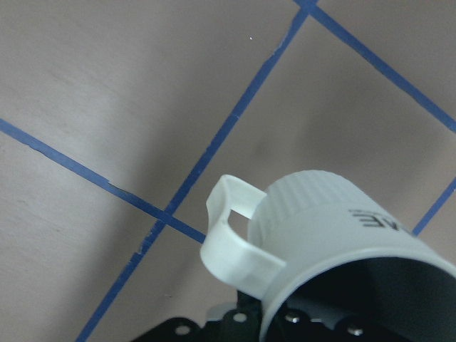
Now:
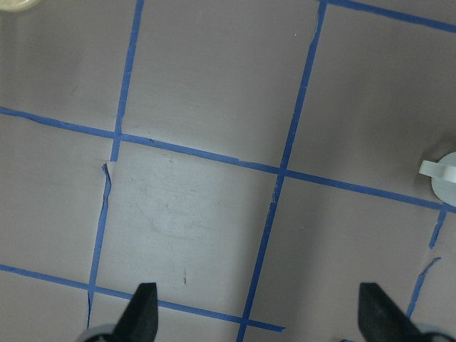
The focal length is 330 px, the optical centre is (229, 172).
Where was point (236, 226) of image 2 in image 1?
[73, 269]
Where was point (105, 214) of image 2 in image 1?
out of view
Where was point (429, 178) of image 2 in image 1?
hidden
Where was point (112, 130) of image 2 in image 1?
out of view
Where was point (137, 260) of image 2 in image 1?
out of view
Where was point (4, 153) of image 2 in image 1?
out of view
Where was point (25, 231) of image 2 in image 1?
out of view
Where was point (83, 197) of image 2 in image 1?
out of view
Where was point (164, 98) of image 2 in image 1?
out of view
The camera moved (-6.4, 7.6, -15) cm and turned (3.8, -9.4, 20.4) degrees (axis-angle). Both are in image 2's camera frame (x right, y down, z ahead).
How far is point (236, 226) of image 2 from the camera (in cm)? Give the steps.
Match in image 1: (73, 269)
Lens distortion: small
Corrected for the turn = (73, 269) rotated by (-3.8, 9.4, -20.4) degrees = (176, 325)
Parallax in y = 325 − 226 = 99 px
Pixels from centre = 325 − 172 = 153 px
Depth = (focal length × move down − pixels from centre × move ahead) / parallax = (330 × 7.6 − 153 × (-15)) / 99 = (2508 − (-2295)) / 99 = 4803 / 99 = 48.5 cm
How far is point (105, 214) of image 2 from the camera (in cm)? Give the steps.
Match in image 1: out of view, so can't triangulate
Depth ≈ 49.1 cm
